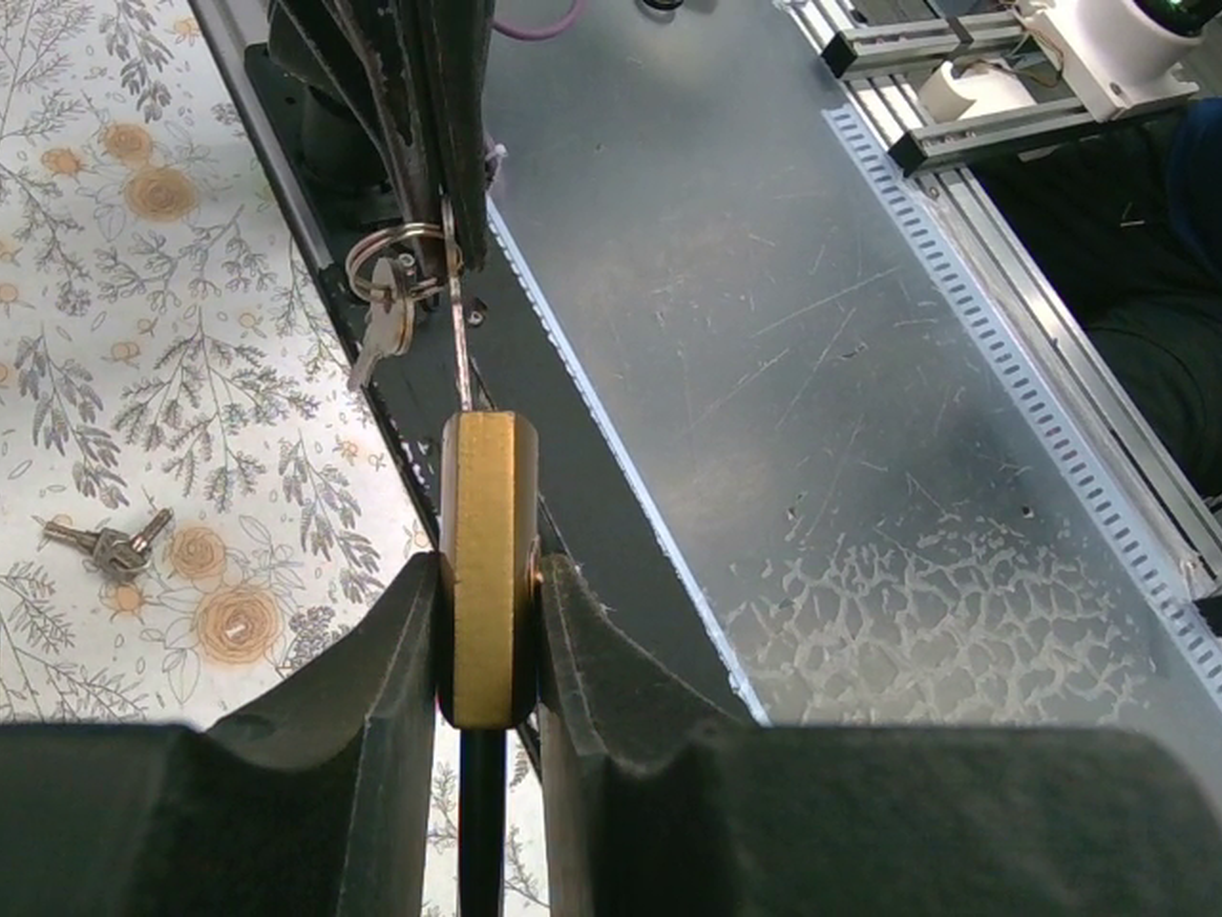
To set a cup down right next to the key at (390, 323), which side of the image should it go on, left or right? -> left
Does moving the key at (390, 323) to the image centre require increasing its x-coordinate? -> yes
